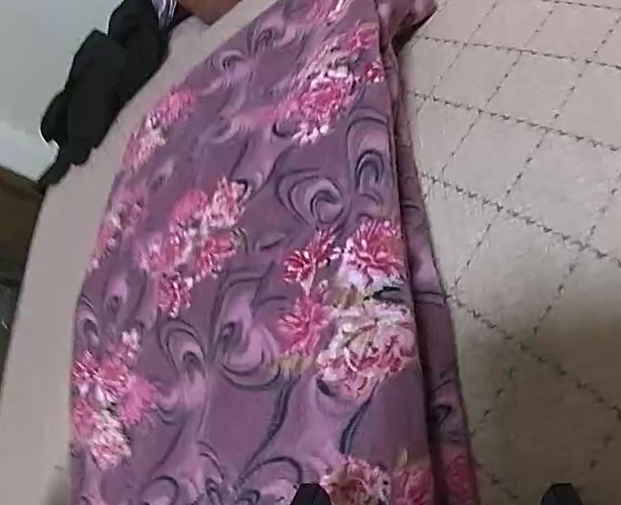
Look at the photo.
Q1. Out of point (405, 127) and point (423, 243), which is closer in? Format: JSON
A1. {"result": "point (423, 243)"}

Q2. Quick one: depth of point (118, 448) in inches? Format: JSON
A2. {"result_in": 8.1}

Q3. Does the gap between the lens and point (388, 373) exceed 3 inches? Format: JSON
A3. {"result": true}

